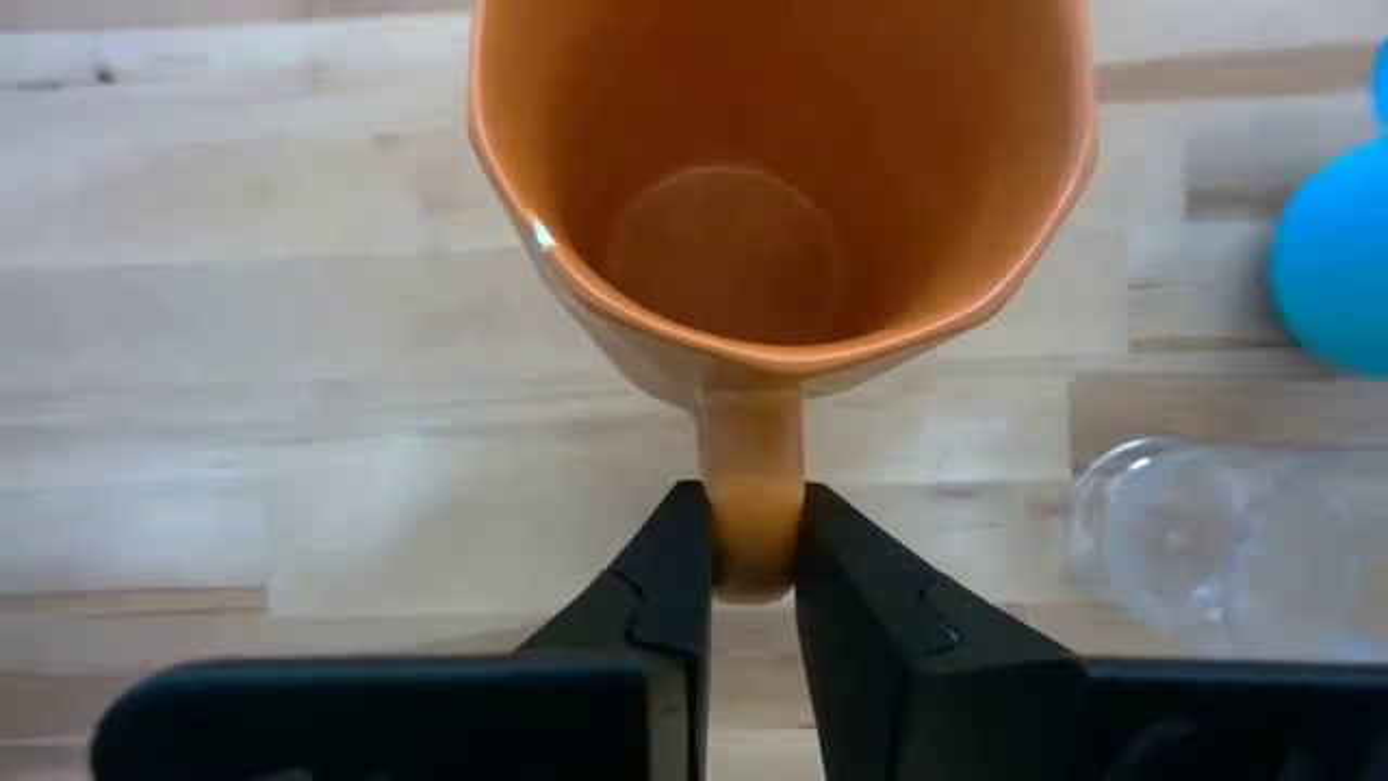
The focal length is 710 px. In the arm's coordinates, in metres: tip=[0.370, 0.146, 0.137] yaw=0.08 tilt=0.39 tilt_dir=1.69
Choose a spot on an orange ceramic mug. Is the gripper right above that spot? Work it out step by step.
Orange ceramic mug: pixel (784, 196)
Spot straight below the gripper: (763, 518)
Offset right in the picture ~ 0.007 m
Offset up in the picture ~ 0.060 m
Picture right, in the arm's axes = (cos(yaw), sin(yaw)) = (cos(0.08), sin(0.08)) = (0.997, 0.080)
Picture up, in the arm's axes = (-sin(yaw), cos(yaw)) = (-0.080, 0.997)
Move = offset right * picture right + offset up * picture up = 0.007 * (0.997, 0.080) + 0.060 * (-0.080, 0.997) = (0.002, 0.060) m
Target = tip + move = (0.370, 0.146) + (0.002, 0.060) = (0.372, 0.206) m
Distance to move = sqrt(0.002**2 + 0.060**2) = 0.060 m
Lined up (within 0.02 m)? 0.060 >= 0.02, so no
